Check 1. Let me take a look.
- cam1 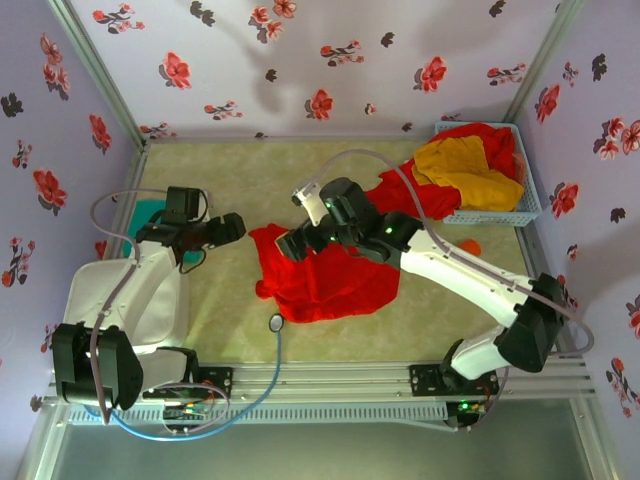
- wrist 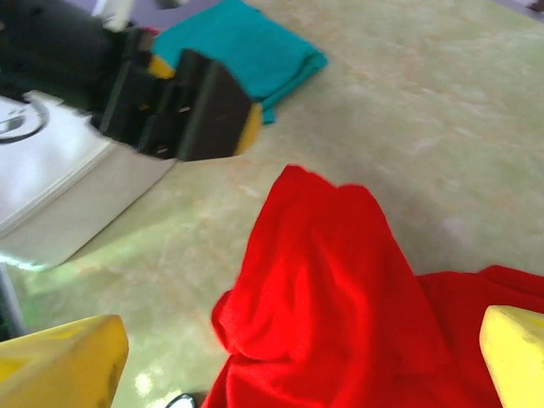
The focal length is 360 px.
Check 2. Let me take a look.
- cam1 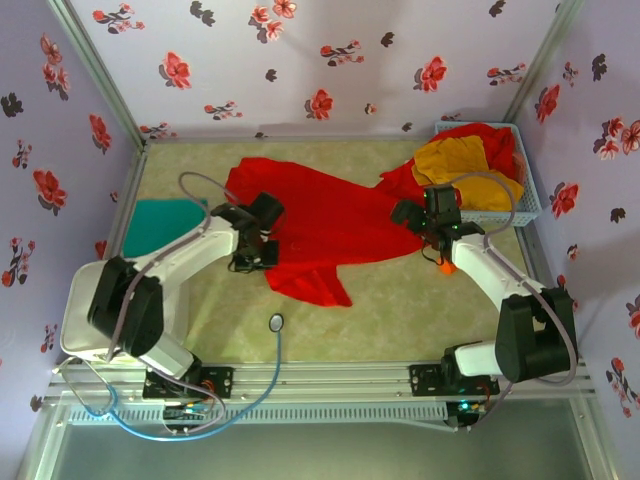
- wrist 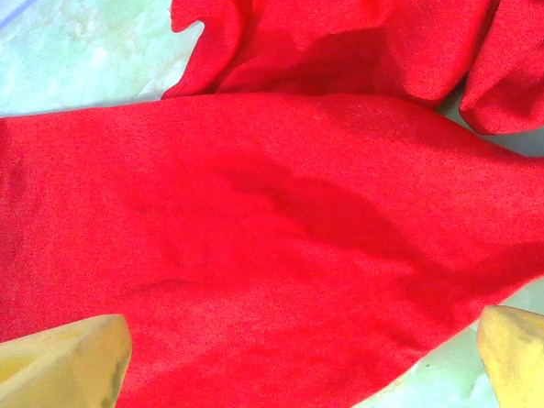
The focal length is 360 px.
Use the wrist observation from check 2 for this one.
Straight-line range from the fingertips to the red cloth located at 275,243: 11.3 cm.
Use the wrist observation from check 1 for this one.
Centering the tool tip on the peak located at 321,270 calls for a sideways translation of 1.6 cm right.
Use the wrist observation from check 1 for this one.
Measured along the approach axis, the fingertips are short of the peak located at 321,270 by 13.9 cm.
